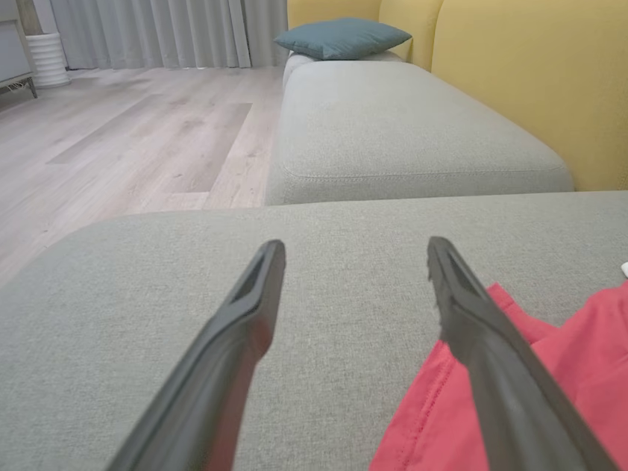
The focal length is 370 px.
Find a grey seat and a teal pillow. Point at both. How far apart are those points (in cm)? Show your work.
Grey seat: pixel (27, 397), depth ≈ 22.2 cm
Teal pillow: pixel (345, 39), depth ≈ 156.9 cm
Difference across the image ≈ 90.7 cm
Depth difference = 156.9 − 22.2 = 134.7 cm
Total distance = √(difference across the image² + depth difference²) = √(90.7² + 134.7²) = 162.4 cm
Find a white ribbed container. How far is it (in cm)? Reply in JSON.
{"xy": [51, 76], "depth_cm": 258.4}
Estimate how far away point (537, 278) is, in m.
0.31
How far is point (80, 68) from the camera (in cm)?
329.4
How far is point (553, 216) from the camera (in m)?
0.41
